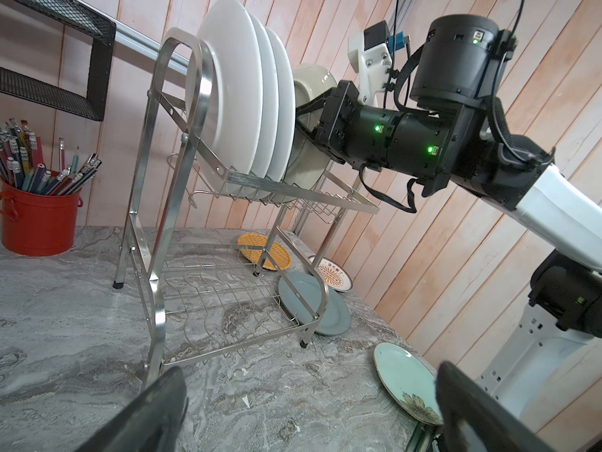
- Depth reading at the spot at pixel [21, 141]? I need it in cm. No need to be exact. Reply in plain English.
- The z-distance from the camera to the spot at pixel [21, 141] is 40cm.
- Tell me the distance between the camera and the spot at pixel [446, 433]. I need it in cm. No need to be exact. Reply in plain English.
- The spot at pixel [446, 433] lies at roughly 8cm from the camera.
- What's the length of the vector from the spot at pixel [360, 343] to the spot at pixel [470, 151]? I need it in cm. No need to be exact. Reply in plain English.
- Going straight from the spot at pixel [360, 343] to the spot at pixel [470, 151] covers 55cm.
- Looking at this photo, what's the depth of the spot at pixel [556, 100]? I need it in cm. No need to be exact. Reply in plain English.
- In this image, the depth of the spot at pixel [556, 100] is roughly 63cm.
- How far from the camera would you say the spot at pixel [360, 343] is? I need it in cm. No need to be exact. Reply in plain English.
- The range from the camera to the spot at pixel [360, 343] is 66cm.
